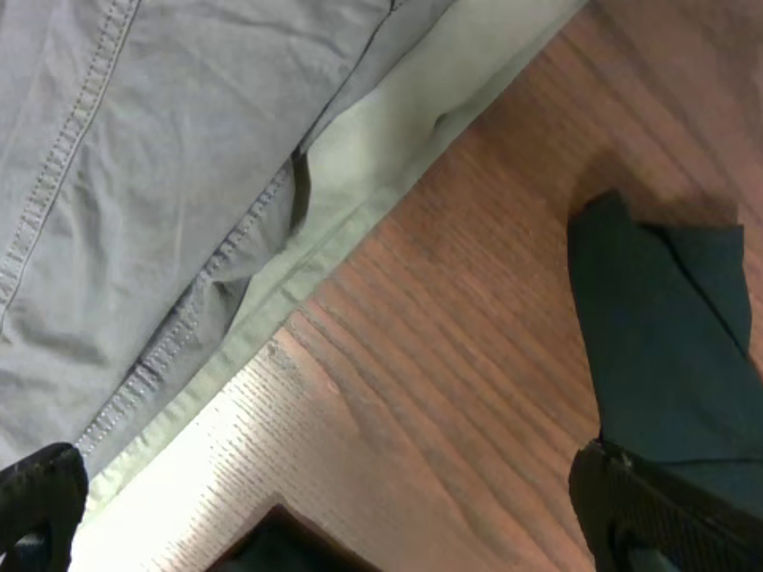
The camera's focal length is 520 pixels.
Prompt: From fingertips to the black fabric seen at (687, 407), what's the distance? Give it in centimetres. Reply in plain English.
Response: Distance is 23.2 centimeters.

